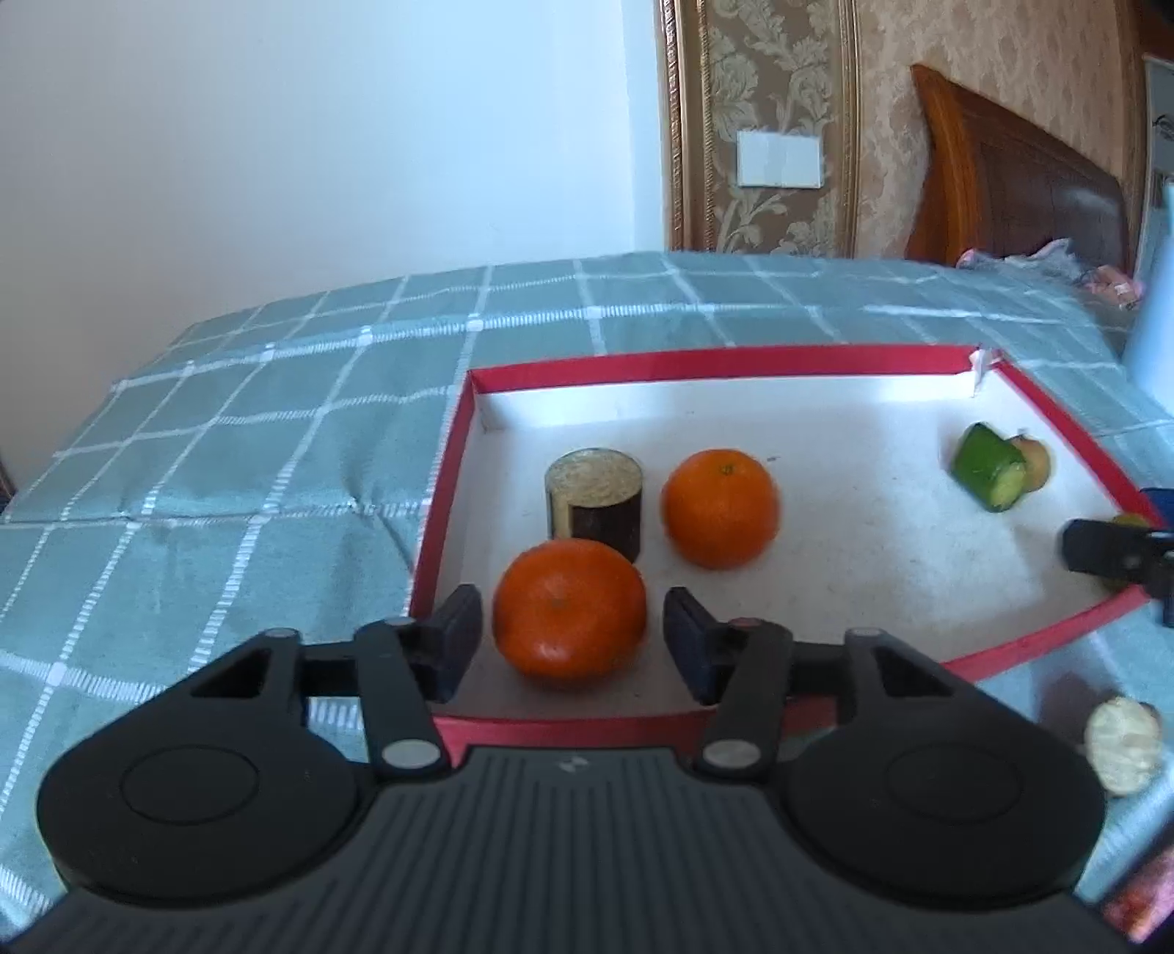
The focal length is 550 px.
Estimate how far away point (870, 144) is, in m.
0.809
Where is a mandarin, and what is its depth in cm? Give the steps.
Location: (569, 611)
Opposite edges: (493, 609), (647, 614)
Apparent size = √((647 - 493)² + (614 - 609)²) = 154 px
Actual size ≈ 4.1 cm
Depth = focal length · actual size / apparent size = 550 · 4.1 / 154 = 14.6 cm
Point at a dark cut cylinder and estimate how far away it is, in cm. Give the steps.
Location: (595, 501)
Opposite edges: (546, 502), (640, 506)
Apparent size = √((640 - 546)² + (506 - 502)²) = 94 px
Actual size ≈ 3.1 cm
Depth = focal length · actual size / apparent size = 550 · 3.1 / 94 = 18.1 cm
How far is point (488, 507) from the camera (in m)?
0.228
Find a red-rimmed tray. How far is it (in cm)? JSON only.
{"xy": [734, 364], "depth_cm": 27.0}
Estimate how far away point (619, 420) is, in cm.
27.7
